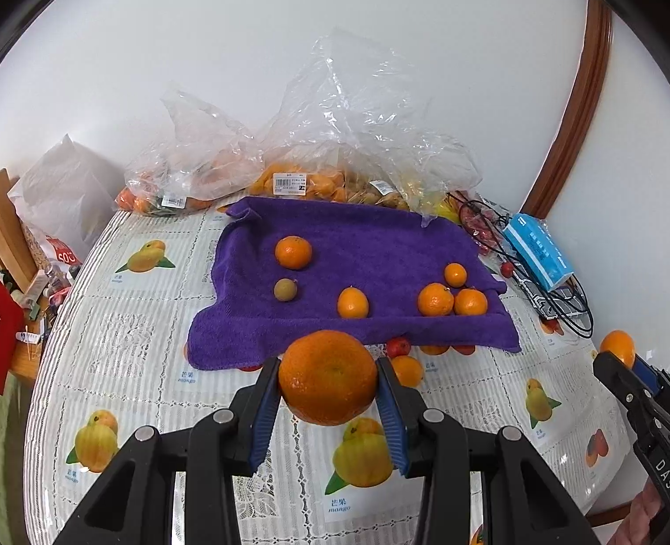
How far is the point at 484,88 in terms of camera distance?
0.412m

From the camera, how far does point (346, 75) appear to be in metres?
0.391

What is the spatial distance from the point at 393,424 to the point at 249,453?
0.047 meters

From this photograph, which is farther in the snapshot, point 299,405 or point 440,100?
point 440,100

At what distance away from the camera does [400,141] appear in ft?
0.914

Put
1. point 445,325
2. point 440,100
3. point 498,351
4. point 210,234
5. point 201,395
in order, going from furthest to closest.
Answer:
1. point 440,100
2. point 210,234
3. point 498,351
4. point 445,325
5. point 201,395

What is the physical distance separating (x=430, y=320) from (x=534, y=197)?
0.628 meters

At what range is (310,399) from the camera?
9.2cm

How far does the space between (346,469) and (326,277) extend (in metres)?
0.212

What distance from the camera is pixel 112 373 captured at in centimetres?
18.4

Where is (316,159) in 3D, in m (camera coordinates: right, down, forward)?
(-0.027, -0.173, 0.387)

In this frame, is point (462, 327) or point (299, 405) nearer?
point (299, 405)

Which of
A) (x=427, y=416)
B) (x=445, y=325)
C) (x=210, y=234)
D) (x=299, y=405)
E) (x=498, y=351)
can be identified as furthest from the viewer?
(x=210, y=234)

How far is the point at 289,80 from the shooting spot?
1.274ft

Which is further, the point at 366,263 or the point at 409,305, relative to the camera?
the point at 366,263

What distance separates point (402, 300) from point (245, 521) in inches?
11.22

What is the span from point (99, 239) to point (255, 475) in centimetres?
40.6

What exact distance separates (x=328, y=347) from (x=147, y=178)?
1.256 feet

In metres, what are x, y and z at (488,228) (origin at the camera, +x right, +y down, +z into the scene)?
(0.288, -0.088, 0.448)

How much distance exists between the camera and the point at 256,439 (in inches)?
2.67

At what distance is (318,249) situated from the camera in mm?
355

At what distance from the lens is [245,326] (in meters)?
0.218

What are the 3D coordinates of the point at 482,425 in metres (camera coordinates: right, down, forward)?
(0.157, 0.155, 0.219)
